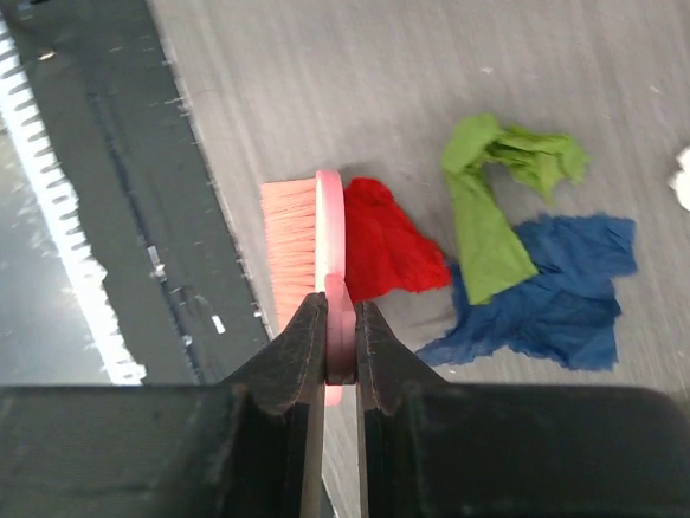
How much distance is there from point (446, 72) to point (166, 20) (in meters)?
0.171

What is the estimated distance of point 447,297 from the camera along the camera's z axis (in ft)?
0.905

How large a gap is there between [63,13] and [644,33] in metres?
0.334

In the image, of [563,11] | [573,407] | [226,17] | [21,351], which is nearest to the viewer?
[573,407]

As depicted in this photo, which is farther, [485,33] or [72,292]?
[72,292]

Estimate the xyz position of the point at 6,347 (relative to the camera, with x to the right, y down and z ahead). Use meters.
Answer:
(-0.255, 0.066, 0.350)

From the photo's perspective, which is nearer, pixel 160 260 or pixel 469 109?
pixel 469 109

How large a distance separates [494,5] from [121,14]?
22.0cm

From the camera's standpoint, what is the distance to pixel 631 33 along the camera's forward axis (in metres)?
0.228

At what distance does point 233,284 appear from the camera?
30.3 centimetres

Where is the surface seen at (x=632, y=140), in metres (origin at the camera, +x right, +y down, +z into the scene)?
(0.151, -0.062, 0.238)

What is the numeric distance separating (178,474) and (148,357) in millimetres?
325

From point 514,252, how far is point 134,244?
24.0cm

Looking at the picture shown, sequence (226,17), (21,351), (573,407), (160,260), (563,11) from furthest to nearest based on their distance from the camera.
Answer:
(21,351), (160,260), (226,17), (563,11), (573,407)

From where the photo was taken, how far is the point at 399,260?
26.0cm

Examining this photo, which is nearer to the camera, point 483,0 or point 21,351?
point 483,0

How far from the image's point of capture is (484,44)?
0.243m

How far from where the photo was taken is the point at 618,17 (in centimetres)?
22.8

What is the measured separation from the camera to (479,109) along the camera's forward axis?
0.250 meters

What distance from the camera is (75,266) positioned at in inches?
12.71

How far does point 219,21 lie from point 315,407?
25.6 cm

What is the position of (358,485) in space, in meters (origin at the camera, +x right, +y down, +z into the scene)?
(0.009, 0.154, 0.316)

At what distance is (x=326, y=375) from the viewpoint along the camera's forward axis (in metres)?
0.116
